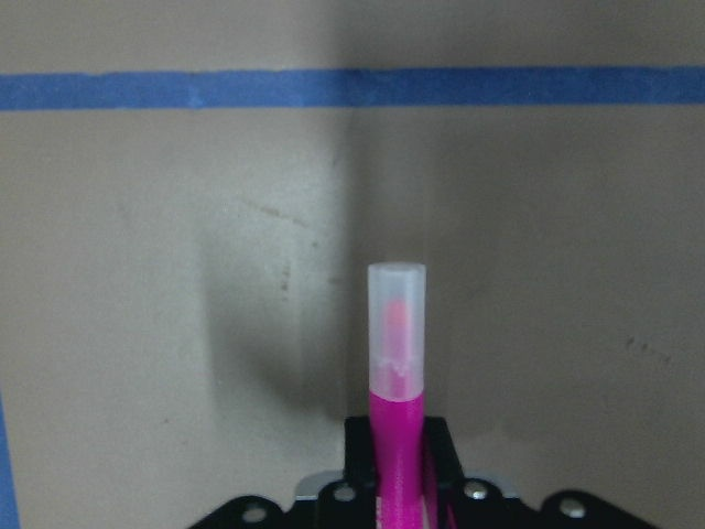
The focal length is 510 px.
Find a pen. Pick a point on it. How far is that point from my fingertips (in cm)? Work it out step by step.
Where the fingertips would meet: pixel (395, 449), depth: about 16.0 cm
Pen: pixel (394, 283), depth: about 13.8 cm
Ahead = object depth - fingertip depth = 13.8 - 16.0 = -2.2 cm
Right of the fingertips: about -0.2 cm
Down from the fingertips: about -5.3 cm
Distance = sqrt(ahead^2 + right^2 + down^2) = sqrt((-2.2)^2 + (-0.2)^2 + (-5.3)^2) = 5.7 cm
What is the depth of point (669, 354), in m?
0.153
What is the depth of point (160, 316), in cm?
15.7
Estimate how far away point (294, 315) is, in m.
0.156
